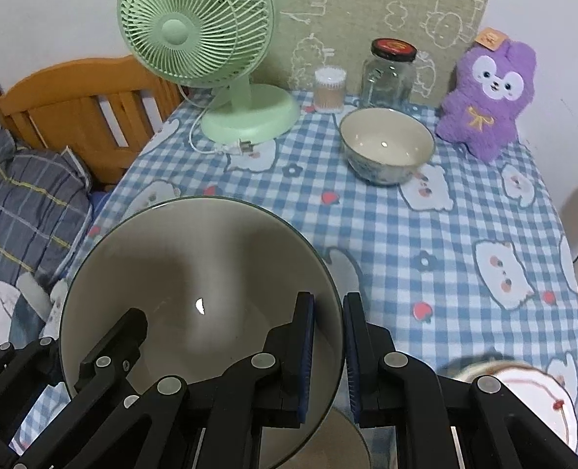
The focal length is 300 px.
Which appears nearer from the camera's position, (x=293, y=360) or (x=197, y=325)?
(x=293, y=360)

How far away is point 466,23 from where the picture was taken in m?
0.342

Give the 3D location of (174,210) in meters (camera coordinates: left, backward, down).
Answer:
(0.059, -0.146, -0.012)

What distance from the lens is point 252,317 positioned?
0.154 metres

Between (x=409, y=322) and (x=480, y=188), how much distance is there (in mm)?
250

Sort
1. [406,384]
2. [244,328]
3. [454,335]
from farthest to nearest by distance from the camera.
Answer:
[454,335]
[244,328]
[406,384]

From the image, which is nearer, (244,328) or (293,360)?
(293,360)

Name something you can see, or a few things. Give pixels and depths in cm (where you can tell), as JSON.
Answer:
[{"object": "green fan", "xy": [197, 22], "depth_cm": 25.5}, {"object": "glass jar", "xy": [390, 78]}, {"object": "white plate", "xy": [549, 399], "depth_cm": 17.1}, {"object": "purple plush toy", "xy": [488, 100], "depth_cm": 35.1}, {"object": "smaller cream bowl", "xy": [386, 144], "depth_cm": 39.7}]

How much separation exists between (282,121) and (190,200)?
0.360 metres

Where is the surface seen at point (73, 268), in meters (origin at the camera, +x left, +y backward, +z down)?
(0.301, -0.338, 0.048)

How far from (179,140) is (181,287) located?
383 millimetres

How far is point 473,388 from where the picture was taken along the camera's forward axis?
0.198 ft

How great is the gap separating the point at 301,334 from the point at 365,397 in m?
0.030

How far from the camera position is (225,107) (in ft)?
1.575

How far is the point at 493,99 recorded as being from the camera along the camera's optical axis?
34.9 cm

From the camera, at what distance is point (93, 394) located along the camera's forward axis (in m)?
0.076

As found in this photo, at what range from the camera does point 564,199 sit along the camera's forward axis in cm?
55.4

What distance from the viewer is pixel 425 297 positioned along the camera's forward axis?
300 millimetres
